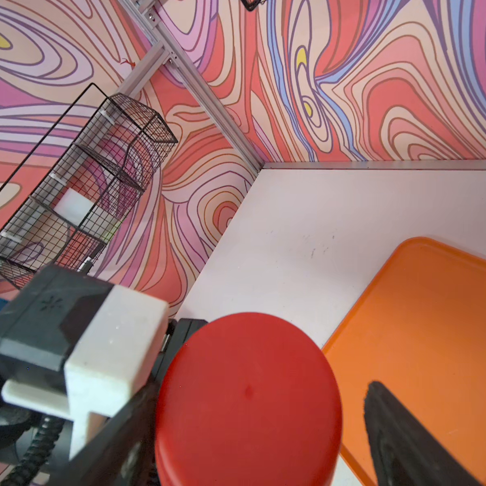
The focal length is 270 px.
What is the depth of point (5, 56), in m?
0.49
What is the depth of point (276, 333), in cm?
10.2
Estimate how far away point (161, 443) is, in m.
0.08
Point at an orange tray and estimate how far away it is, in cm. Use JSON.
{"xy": [472, 338], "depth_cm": 34.6}
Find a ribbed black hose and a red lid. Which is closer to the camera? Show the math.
Ribbed black hose: pixel (35, 461), depth ≈ 12.7 cm
Red lid: pixel (248, 419), depth ≈ 8.3 cm
Compare the depths: 8.3 < 12.7
Closer to the camera: red lid
